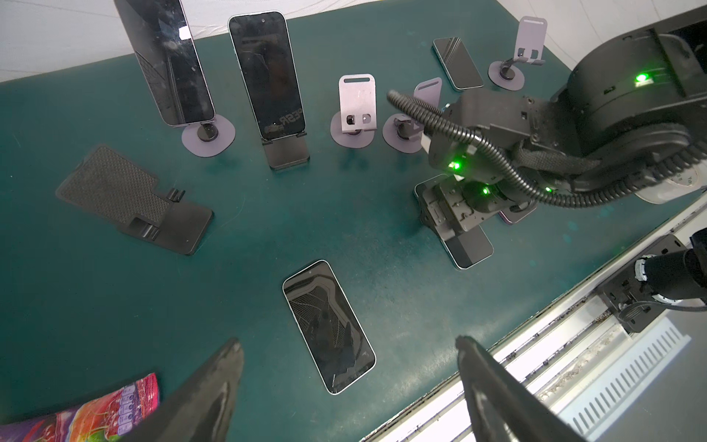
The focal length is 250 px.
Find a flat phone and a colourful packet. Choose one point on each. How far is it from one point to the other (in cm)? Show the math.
Flat phone: at (329, 325), depth ~ 33.2 cm
Colourful packet: at (96, 409), depth ~ 26.3 cm
Gap across the image ~ 24.7 cm
Depth gap = 33.2 - 26.3 = 6.9 cm
Distance = sqrt(gap across the image**2 + depth gap**2) = sqrt(24.7**2 + 6.9**2) = 25.6 cm
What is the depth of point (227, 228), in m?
0.37
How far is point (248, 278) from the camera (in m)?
0.35
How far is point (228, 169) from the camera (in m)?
0.41
